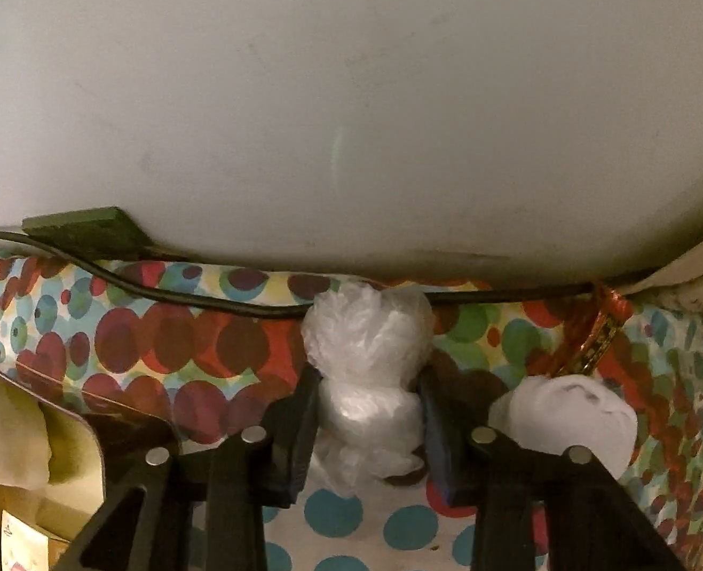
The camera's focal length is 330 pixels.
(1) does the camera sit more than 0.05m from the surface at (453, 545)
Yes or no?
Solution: yes
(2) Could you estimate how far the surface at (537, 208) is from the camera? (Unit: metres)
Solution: Approximately 0.11m.
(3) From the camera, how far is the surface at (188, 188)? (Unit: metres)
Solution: Around 0.11m.
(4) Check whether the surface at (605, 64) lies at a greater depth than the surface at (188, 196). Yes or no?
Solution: no
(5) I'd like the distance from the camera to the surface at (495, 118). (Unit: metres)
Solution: 0.07m from the camera.
